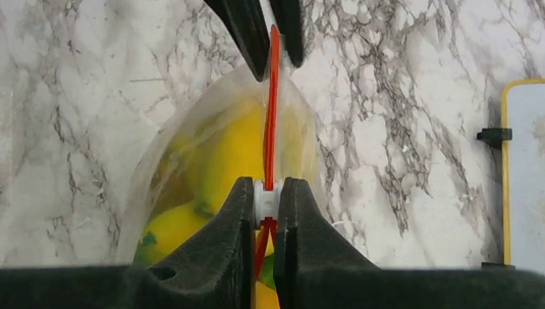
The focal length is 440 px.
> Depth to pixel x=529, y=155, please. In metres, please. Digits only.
0.462
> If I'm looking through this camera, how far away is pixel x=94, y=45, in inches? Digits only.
15.2
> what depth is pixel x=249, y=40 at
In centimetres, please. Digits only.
14.5
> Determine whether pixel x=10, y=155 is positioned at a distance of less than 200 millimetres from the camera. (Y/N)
N.
